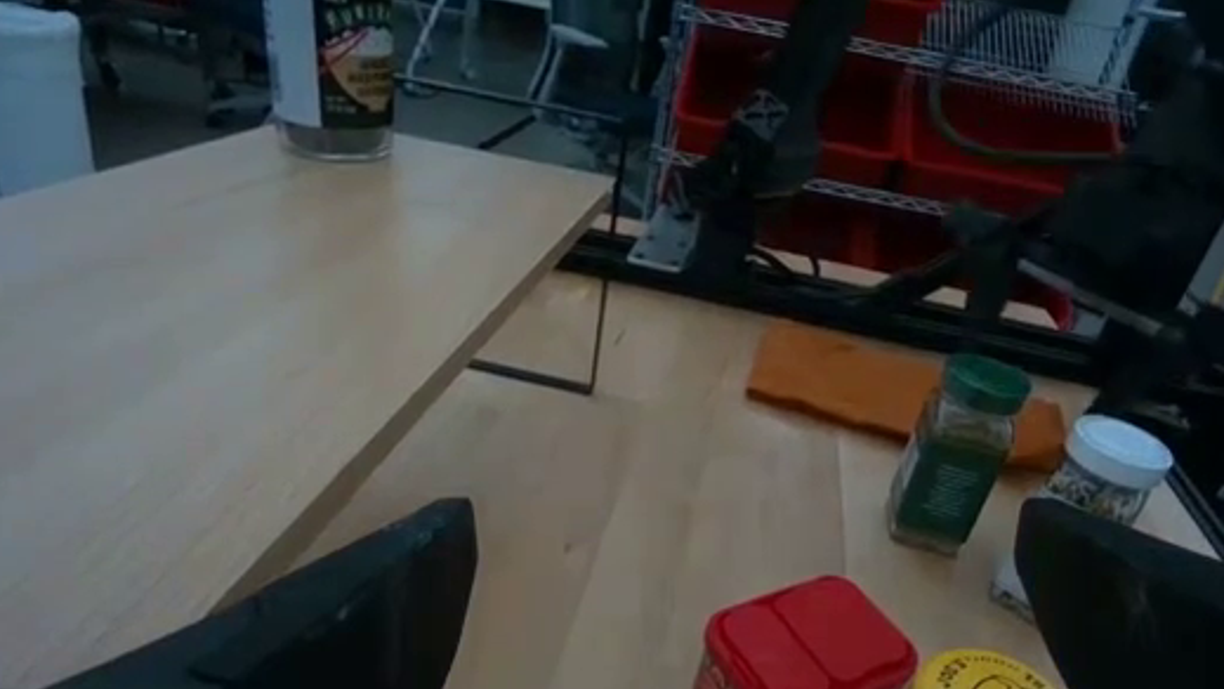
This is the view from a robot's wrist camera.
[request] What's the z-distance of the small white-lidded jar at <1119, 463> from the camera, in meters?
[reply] 0.344 meters
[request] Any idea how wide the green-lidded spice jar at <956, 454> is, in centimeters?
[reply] 4.8 centimeters
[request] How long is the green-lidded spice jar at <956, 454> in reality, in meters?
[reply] 0.113 meters
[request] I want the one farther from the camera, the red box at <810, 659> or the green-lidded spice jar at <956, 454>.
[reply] the green-lidded spice jar
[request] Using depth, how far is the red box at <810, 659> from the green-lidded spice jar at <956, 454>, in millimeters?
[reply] 196 millimeters
